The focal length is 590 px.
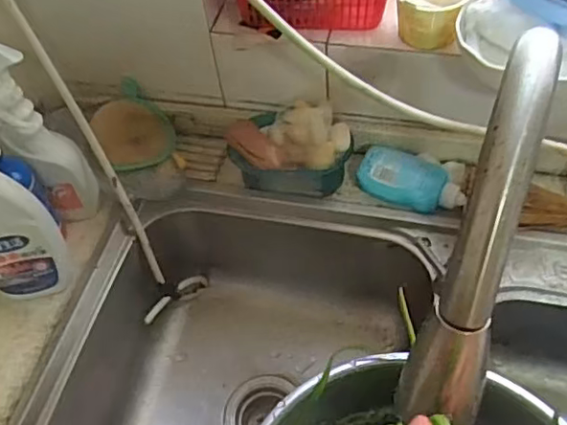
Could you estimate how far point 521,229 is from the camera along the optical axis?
0.699m

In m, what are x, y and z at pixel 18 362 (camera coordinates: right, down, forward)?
(-0.290, 0.164, 0.644)

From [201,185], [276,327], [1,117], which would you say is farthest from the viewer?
[276,327]

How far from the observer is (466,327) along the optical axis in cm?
32.5

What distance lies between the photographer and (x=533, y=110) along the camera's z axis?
0.297 metres

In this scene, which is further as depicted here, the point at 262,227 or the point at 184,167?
the point at 262,227

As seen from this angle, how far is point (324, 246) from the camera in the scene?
0.878 meters

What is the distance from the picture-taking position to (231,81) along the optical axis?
0.762m

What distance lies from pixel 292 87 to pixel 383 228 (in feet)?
0.682

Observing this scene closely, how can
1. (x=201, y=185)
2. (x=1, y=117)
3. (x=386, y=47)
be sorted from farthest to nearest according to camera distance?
(x=201, y=185) → (x=386, y=47) → (x=1, y=117)

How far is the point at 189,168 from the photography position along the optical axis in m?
0.774

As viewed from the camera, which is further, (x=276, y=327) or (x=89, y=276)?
(x=276, y=327)

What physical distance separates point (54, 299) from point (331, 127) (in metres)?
0.386

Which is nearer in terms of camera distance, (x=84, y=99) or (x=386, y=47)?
(x=386, y=47)

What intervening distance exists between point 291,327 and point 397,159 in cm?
30.0

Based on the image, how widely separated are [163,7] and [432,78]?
0.418 m

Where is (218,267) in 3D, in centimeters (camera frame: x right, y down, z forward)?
(-9.8, 8.3, 88.7)

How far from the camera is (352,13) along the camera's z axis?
0.673 m

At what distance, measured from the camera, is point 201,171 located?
2.536 feet

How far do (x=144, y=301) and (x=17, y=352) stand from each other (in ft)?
0.558

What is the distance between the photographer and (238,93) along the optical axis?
0.769 metres

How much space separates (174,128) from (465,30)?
0.406m

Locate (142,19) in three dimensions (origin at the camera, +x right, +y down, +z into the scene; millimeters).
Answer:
(-207, -283, 861)
